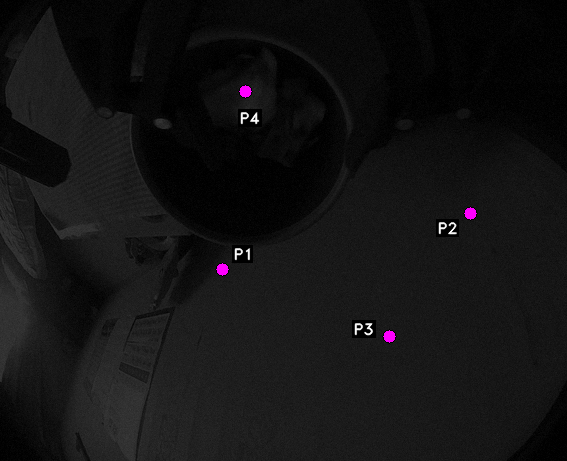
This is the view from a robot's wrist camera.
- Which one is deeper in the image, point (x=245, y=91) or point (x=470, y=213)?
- point (x=470, y=213)
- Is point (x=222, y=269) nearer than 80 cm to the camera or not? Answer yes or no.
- yes
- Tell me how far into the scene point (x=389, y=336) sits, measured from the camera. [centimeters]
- ~22.7 cm
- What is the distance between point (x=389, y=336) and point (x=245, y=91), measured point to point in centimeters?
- ~31.5 cm
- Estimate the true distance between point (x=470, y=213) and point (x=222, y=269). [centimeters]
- ~59.7 cm
